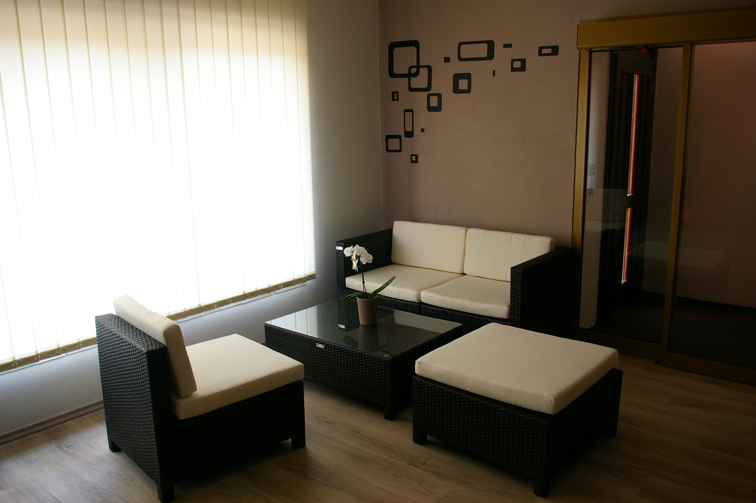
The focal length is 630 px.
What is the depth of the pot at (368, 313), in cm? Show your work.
Opposite edges: (367, 298), (367, 325)
Actual size: about 16.8 cm
Size in pixels = 325 - 298 = 27 px
Depth = focal length * actual size / size in pixels = 630 * 16.8 / 27 = 392.0 cm
